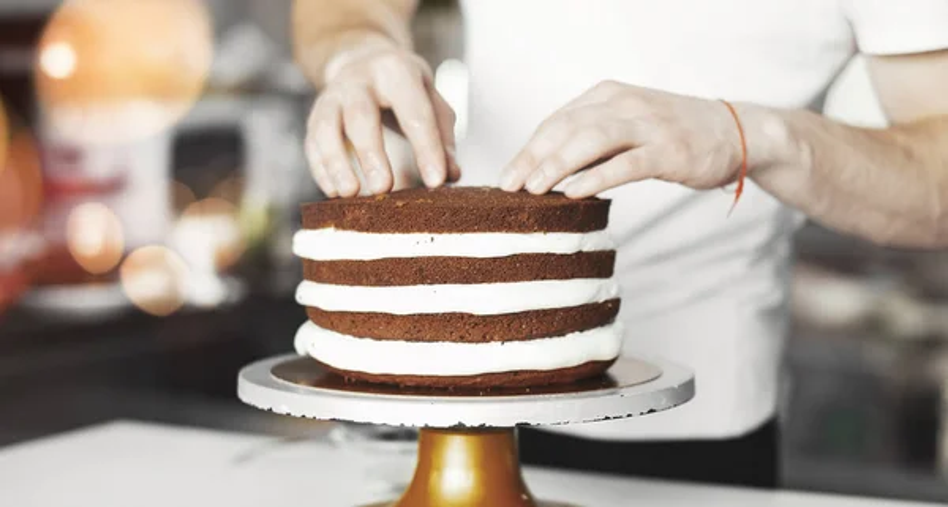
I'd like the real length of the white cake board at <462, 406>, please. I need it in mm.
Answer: 265 mm
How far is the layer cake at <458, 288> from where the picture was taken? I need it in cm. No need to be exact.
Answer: 111 cm
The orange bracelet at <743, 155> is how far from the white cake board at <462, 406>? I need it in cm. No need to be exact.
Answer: 27 cm
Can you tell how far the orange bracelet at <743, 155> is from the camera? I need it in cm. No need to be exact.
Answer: 116 cm
